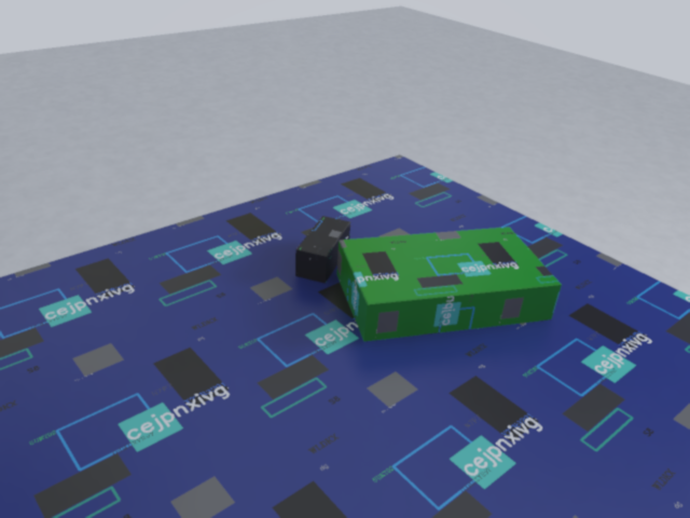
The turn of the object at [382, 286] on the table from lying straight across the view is 14°.
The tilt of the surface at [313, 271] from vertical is 0°.
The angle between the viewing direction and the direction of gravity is 57°.
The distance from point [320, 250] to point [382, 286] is 8cm.
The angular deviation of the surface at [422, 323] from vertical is 0°.
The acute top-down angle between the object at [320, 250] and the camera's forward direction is 17°.
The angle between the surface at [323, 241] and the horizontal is 0°.
